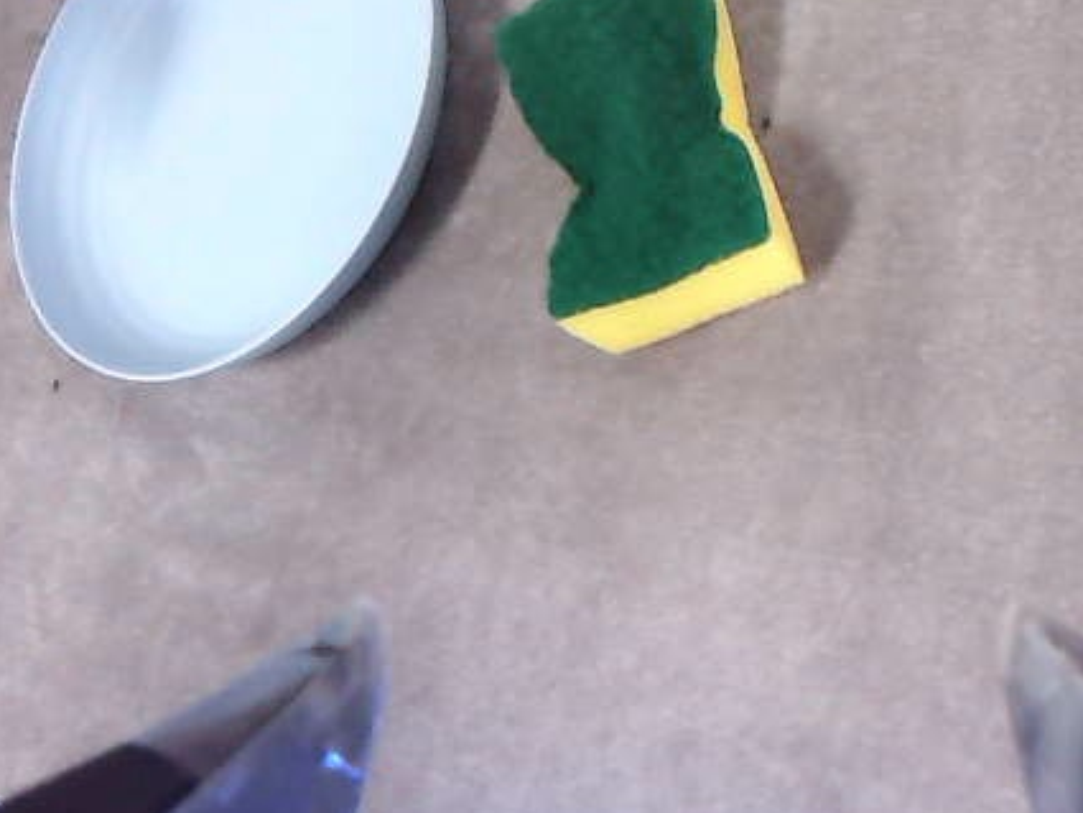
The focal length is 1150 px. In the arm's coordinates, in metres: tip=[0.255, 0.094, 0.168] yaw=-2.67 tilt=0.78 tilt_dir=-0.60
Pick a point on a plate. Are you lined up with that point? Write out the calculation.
Plate: pixel (228, 128)
Where the gripper would land if lowered vertically: (979, 707)
Offset right in the image ~ -0.255 m
Offset up in the image ~ 0.207 m
Image right, in the arm's axes = (cos(yaw), sin(yaw)) = (cos(-2.67), sin(-2.67)) = (-0.891, -0.454)
Image up, in the arm's axes = (-sin(yaw), cos(yaw)) = (0.454, -0.891)
Move = offset right * image right + offset up * image up = -0.255 * (-0.891, -0.454) + 0.207 * (0.454, -0.891) = (0.321, -0.069) m
Target = tip + move = (0.255, 0.094) + (0.321, -0.069) = (0.576, 0.025) m
Length of the move = sqrt(0.321**2 + (-0.069)**2) = 0.328 m
Lined up (within 0.02 m)? 0.328 >= 0.02, so no
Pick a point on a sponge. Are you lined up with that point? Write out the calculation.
Sponge: pixel (674, 240)
Where the gripper would land if lowered vertically: (979, 707)
Offset right in the image ~ -0.062 m
Offset up in the image ~ 0.115 m
Image right, in the arm's axes = (cos(yaw), sin(yaw)) = (cos(-2.67), sin(-2.67)) = (-0.891, -0.454)
Image up, in the arm's axes = (-sin(yaw), cos(yaw)) = (0.454, -0.891)
Move = offset right * image right + offset up * image up = -0.062 * (-0.891, -0.454) + 0.115 * (0.454, -0.891) = (0.107, -0.074) m
Target = tip + move = (0.255, 0.094) + (0.107, -0.074) = (0.362, 0.020) m
Length of the move = sqrt(0.107**2 + (-0.074)**2) = 0.130 m
Lined up (within 0.02 m)? 0.130 >= 0.02, so no
